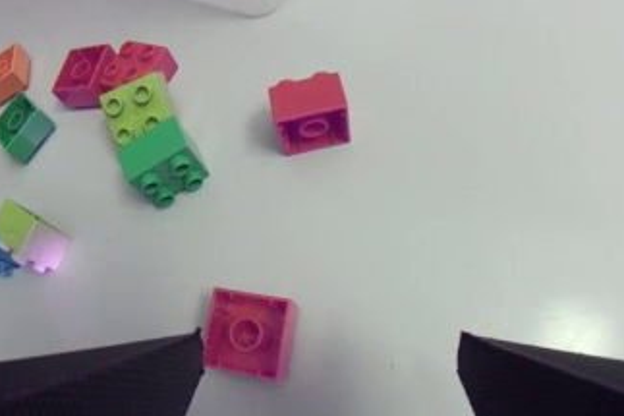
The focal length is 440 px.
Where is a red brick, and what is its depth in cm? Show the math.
Pixel: (252, 331)
Edge pixels: (241, 373), (254, 293)
Span in the image = √((254 - 241)² + (373 - 293)²) = 81 px
Real span ≈ 3.2 cm
Distance from the camera = focal length × real span / span in the image = 440 × 3.2 / 81 = 17.4 cm
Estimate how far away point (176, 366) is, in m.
0.090
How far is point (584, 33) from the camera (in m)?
0.217
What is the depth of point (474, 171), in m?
0.195
